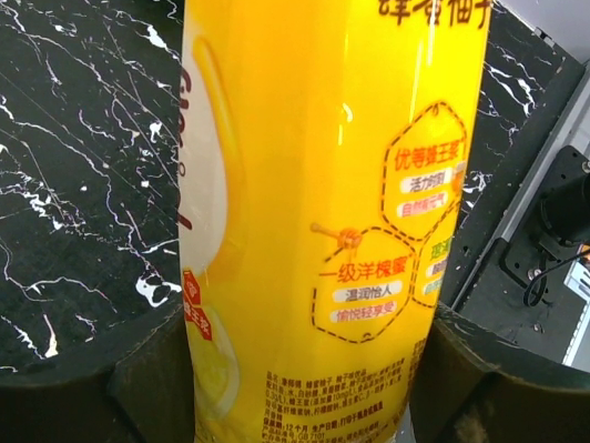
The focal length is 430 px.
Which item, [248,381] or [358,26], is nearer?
[358,26]

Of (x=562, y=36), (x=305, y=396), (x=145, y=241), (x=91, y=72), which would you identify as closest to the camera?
(x=305, y=396)

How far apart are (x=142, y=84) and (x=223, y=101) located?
0.383m

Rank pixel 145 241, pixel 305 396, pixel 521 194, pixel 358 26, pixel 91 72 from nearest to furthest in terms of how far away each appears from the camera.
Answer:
pixel 358 26 < pixel 305 396 < pixel 145 241 < pixel 91 72 < pixel 521 194

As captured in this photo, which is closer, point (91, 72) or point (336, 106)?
point (336, 106)

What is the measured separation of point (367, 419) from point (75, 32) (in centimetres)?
44.7

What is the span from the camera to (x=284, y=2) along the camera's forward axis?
0.062m

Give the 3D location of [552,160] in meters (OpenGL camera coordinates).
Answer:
(0.309, 0.073, -0.506)

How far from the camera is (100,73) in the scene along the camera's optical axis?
0.406 meters

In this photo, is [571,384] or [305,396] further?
[305,396]

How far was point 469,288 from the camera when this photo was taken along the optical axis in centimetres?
42.9

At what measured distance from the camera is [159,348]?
9.5cm

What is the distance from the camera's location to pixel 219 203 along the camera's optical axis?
7.6 cm

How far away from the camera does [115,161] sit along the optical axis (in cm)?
38.2

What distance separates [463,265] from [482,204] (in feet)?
0.252

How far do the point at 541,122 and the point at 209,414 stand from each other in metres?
0.572

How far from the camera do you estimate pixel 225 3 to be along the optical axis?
66 millimetres

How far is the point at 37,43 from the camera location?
0.400 metres

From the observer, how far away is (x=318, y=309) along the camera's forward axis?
7.7 centimetres

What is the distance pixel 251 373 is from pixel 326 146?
48 mm

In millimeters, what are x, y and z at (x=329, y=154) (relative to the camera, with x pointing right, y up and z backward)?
(5, 10, -67)

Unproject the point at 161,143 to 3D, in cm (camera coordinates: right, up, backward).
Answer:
(-12.1, 7.0, -39.8)

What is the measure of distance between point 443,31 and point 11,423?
0.078 metres
